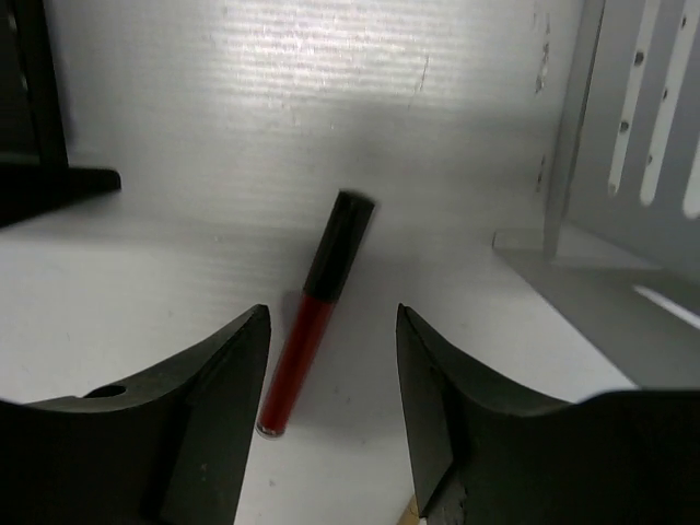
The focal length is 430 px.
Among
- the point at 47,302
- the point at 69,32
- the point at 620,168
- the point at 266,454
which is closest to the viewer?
the point at 620,168

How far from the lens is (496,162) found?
0.147 metres

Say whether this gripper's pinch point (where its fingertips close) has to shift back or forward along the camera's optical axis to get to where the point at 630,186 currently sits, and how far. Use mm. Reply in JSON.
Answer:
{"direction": "back", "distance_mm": 50}

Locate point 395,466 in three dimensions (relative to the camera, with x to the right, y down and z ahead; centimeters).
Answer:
(2.0, 8.9, 19.2)

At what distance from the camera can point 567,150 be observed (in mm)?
137

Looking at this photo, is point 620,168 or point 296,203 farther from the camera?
point 296,203

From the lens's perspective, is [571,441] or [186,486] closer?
[571,441]

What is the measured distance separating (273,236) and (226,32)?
0.223 ft

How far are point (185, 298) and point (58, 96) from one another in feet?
0.263

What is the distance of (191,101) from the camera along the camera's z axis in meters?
0.142

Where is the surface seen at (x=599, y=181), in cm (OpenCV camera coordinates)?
(6.6, -2.3, 11.3)

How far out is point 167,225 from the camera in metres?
0.156

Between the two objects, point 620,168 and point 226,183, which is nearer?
point 620,168

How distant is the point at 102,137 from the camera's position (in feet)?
0.478

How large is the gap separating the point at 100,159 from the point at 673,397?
0.168m

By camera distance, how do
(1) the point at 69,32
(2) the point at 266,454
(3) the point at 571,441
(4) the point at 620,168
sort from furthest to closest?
1. (2) the point at 266,454
2. (1) the point at 69,32
3. (4) the point at 620,168
4. (3) the point at 571,441

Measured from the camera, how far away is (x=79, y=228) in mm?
157

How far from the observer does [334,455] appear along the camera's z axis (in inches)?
7.50

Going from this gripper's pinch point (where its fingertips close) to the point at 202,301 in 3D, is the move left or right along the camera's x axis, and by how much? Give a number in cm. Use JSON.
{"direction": "left", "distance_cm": 5.1}

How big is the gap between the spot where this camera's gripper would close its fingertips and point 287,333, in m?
0.029

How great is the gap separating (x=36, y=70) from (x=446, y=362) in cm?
14.1

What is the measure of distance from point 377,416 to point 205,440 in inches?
4.37

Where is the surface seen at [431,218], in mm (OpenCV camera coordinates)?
(29, -18, 154)

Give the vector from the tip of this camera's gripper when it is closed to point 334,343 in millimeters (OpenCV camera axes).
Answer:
(0, 13, 22)

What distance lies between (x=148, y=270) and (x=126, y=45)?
0.077 metres

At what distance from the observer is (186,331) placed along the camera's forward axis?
0.560 feet

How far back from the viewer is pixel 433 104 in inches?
5.56
